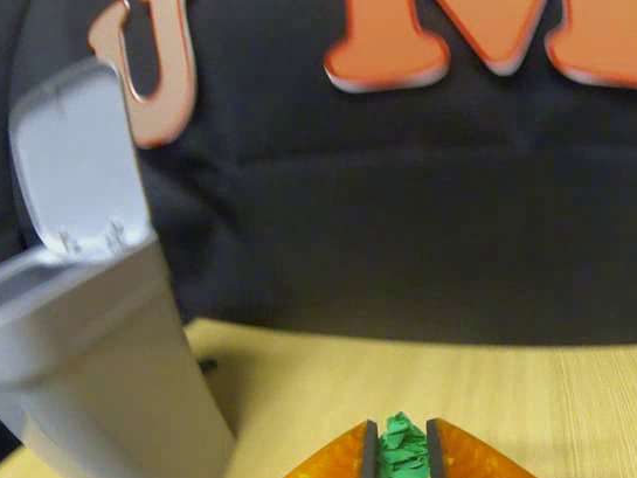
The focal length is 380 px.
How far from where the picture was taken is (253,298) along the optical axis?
527 mm

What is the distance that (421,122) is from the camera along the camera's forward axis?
1.408 ft

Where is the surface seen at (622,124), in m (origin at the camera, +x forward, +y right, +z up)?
(0.329, 0.360, 0.172)

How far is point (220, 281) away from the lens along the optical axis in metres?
0.516

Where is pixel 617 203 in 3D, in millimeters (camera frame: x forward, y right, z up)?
(369, 378, 60)

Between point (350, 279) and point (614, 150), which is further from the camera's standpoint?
point (350, 279)

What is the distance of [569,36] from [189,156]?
49.3 centimetres

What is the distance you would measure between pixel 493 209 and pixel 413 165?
4.86 inches

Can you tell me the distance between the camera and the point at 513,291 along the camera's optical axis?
0.475m

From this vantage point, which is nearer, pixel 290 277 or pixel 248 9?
pixel 248 9

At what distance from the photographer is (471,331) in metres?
0.518

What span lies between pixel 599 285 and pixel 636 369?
15.3 centimetres

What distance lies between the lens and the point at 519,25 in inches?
12.68

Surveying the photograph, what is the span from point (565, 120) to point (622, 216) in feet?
0.543

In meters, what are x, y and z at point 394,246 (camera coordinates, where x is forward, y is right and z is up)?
(0.495, 0.101, -0.010)

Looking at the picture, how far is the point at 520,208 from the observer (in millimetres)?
430

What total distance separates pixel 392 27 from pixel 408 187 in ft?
0.768

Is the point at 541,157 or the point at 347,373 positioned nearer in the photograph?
the point at 541,157

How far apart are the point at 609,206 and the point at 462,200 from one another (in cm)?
20.2

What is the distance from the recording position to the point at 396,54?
0.391 meters

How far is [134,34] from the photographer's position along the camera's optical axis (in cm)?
38.3
